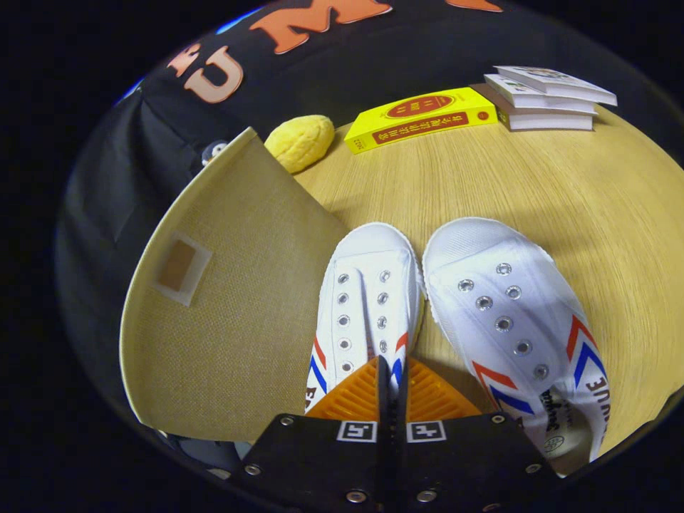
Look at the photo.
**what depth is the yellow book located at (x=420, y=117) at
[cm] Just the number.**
29.2

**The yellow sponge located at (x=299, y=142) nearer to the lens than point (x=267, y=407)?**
no

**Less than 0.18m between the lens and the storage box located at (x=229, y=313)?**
yes

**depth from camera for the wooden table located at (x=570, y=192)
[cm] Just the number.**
14.1

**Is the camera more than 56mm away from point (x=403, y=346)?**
yes

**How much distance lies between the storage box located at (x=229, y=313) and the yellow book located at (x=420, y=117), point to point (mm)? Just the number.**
380

